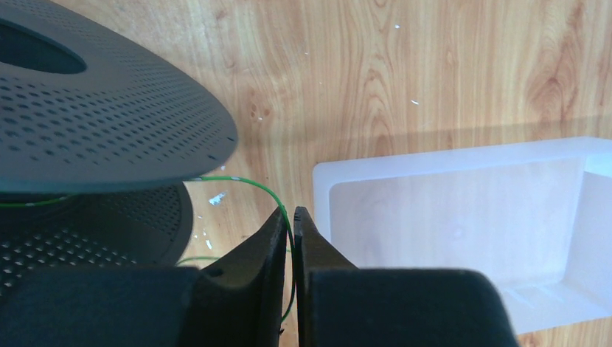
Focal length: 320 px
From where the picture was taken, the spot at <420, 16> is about 25.9 cm away.
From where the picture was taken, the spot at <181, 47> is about 23.4 cm away.
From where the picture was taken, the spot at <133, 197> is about 17.0 cm away.
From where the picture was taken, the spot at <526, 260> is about 34.7 cm away.
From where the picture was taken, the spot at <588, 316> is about 31.0 cm away.
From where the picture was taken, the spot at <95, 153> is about 8.9 cm away.
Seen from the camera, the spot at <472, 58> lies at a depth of 27.7 cm.
